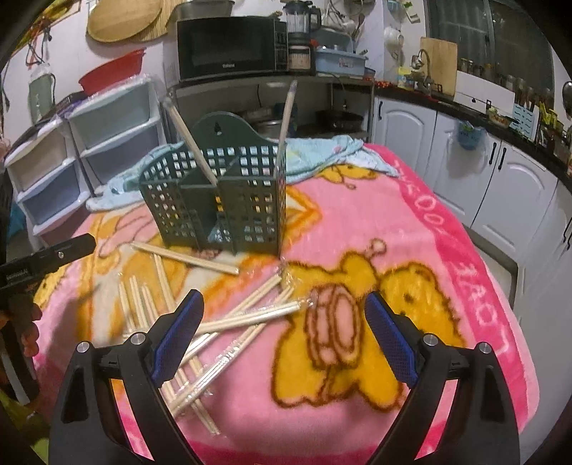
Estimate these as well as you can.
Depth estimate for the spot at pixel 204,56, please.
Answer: 21.3 inches
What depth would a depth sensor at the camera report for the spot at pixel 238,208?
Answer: 9.1 inches
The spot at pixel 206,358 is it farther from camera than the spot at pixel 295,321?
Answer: no
